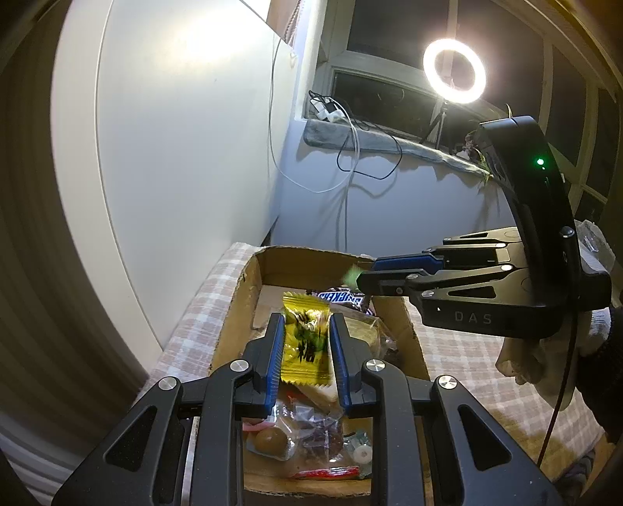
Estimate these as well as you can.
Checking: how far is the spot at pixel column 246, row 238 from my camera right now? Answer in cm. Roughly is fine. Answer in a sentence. The camera is separated from the spot at pixel column 246, row 238 by 50 cm.
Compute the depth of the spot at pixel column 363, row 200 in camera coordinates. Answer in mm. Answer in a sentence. From where the picture was taken, the spot at pixel column 363, row 200 is about 727 mm away.
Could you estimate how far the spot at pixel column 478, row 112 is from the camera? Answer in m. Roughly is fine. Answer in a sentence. Looking through the camera, the spot at pixel column 478, row 112 is about 1.00 m away.
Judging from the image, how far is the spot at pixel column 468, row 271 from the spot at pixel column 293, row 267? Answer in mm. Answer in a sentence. The spot at pixel column 468, row 271 and the spot at pixel column 293, row 267 are 226 mm apart.
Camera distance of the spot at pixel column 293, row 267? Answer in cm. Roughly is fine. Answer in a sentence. The spot at pixel column 293, row 267 appears at a camera distance of 31 cm.
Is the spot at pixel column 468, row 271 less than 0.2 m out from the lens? yes
